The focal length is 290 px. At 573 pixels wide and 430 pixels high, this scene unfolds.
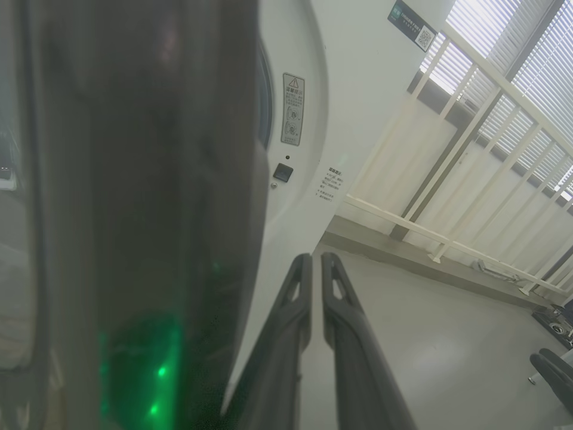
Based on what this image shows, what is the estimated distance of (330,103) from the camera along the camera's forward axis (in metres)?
0.370

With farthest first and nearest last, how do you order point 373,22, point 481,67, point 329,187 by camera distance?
point 481,67 > point 329,187 > point 373,22

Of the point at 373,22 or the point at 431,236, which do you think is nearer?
the point at 373,22

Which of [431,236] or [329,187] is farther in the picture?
[431,236]

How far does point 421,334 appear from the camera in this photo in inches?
43.41

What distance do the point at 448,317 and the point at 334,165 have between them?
4.319 ft

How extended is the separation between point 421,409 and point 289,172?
801mm

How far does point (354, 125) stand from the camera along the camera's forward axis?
15.20 inches

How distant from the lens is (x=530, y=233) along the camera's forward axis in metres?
1.918

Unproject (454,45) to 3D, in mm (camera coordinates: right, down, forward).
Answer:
(745, -760, 1241)

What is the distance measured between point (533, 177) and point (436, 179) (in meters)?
0.754

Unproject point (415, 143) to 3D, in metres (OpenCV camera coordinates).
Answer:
(0.664, -0.368, 1.463)

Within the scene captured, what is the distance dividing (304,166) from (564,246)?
278.4 cm

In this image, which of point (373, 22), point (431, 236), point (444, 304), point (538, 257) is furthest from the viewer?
point (538, 257)

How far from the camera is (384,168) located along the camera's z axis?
149.9 centimetres

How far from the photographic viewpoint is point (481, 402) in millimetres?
897

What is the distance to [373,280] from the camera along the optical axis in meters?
1.325

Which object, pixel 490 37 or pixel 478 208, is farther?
pixel 478 208

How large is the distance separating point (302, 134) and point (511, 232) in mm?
2158

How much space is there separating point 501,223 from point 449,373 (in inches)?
51.74

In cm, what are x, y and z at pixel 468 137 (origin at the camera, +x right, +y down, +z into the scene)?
(97.6, -42.1, 147.7)

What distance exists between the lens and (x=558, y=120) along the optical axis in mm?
1594

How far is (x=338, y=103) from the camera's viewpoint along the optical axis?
371mm
